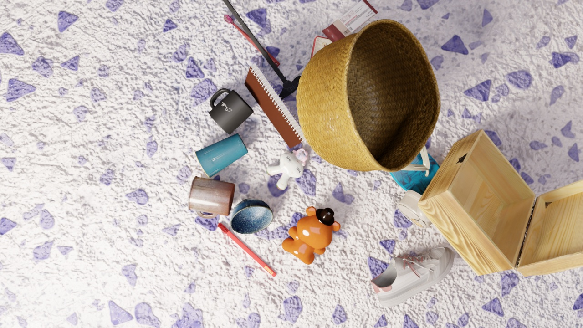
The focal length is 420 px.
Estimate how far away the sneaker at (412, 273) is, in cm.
109.7
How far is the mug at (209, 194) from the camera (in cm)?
109.5
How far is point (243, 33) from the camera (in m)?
1.080
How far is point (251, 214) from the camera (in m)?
1.066
